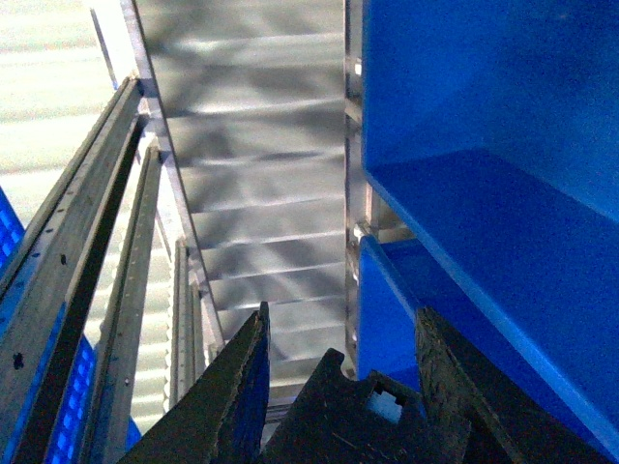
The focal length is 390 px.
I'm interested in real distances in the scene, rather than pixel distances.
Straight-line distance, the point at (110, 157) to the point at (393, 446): 544 millimeters.
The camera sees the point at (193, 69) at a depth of 830 millimeters.
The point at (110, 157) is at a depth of 511 millimeters.
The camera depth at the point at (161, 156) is 875 millimeters.
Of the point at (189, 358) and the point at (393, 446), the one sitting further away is the point at (189, 358).
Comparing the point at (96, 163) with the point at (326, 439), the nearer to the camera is the point at (326, 439).
